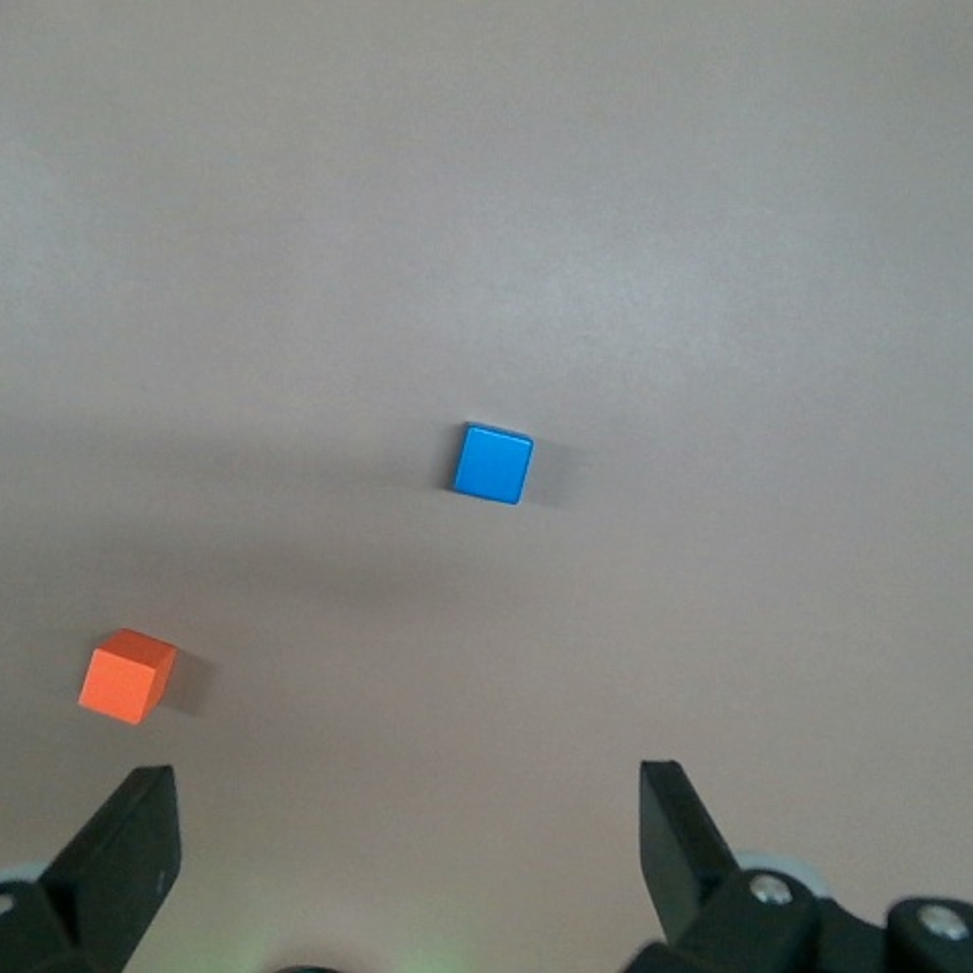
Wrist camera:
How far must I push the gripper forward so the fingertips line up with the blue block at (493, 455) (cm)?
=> 42.1 centimeters.
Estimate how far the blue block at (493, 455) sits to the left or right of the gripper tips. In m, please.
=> Right 0.039 meters.
